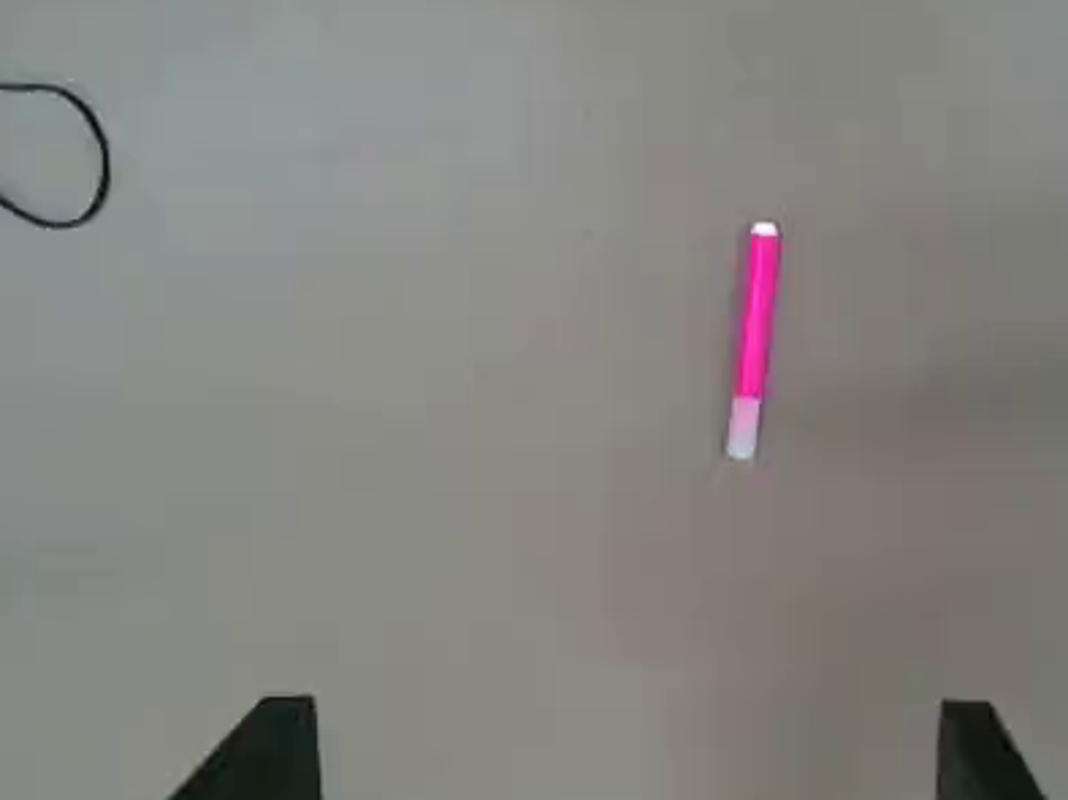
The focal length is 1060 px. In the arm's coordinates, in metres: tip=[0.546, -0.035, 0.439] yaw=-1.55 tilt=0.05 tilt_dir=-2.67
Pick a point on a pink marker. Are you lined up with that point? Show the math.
Pink marker: pixel (768, 240)
Spot straight below the gripper: (671, 331)
Offset right in the image ≈ 0.053 m
Offset up in the image ≈ 0.051 m
Image right, in the arm's axes = (cos(yaw), sin(yaw)) = (cos(-1.55), sin(-1.55)) = (0.021, -1.000)
Image up, in the arm's axes = (-sin(yaw), cos(yaw)) = (1.000, 0.021)
Move = offset right · image right + offset up · image up = 0.053 · (0.021, -1.000) + 0.051 · (1.000, 0.021) = (0.052, -0.052) m
Target = tip + move = (0.546, -0.035) + (0.052, -0.052) = (0.598, -0.087) m
Distance to move = √(0.052² + (-0.052)²) = 0.074 m
Lined up (within 0.02 m)? 0.074 ≥ 0.02, so no
